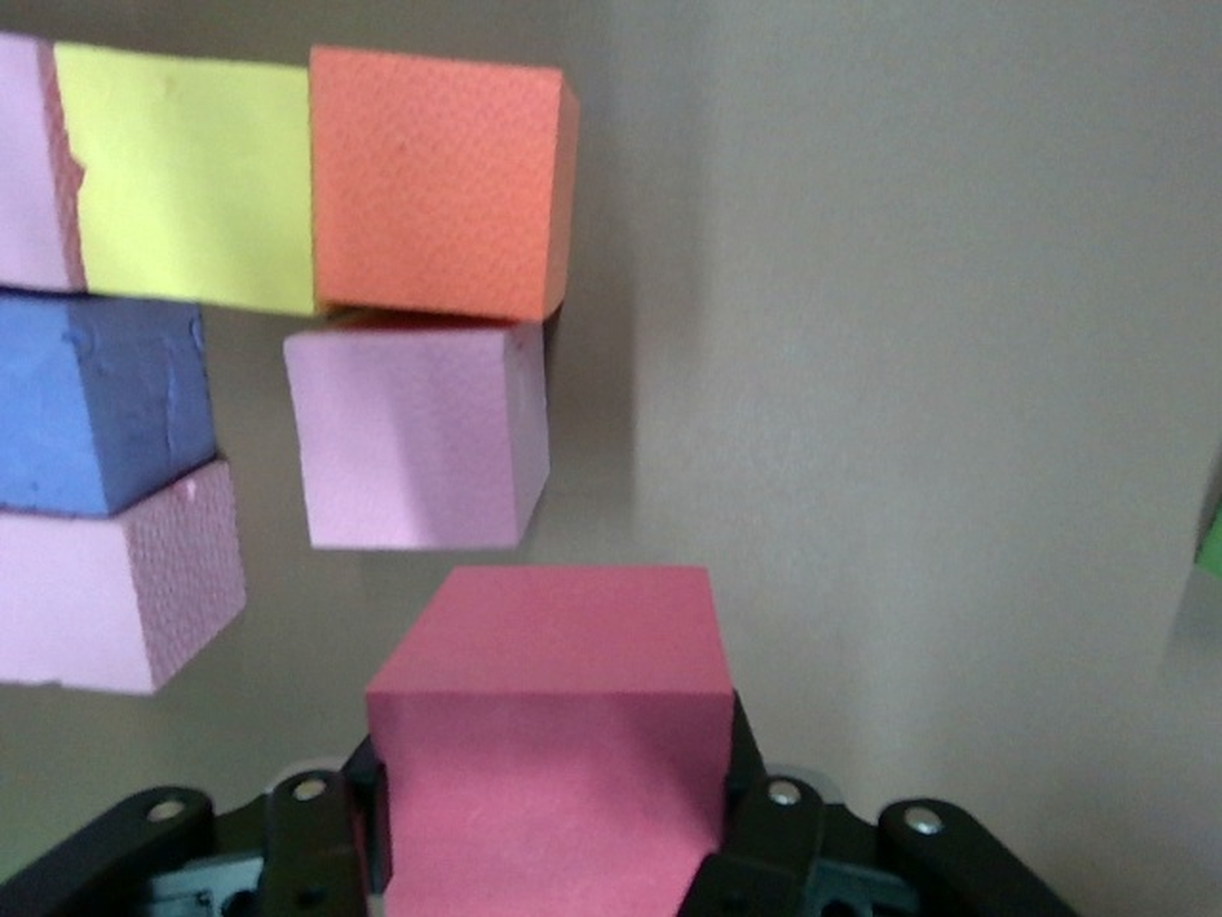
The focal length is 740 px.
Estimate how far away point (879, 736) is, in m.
0.298
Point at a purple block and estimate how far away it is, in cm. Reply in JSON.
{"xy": [62, 597], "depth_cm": 22.3}
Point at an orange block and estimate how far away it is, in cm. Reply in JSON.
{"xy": [440, 182], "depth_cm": 18.0}
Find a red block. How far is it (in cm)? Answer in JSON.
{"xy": [550, 738], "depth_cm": 12.2}
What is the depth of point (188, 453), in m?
0.253
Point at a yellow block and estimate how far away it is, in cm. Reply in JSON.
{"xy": [182, 182], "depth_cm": 18.5}
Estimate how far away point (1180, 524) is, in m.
0.265
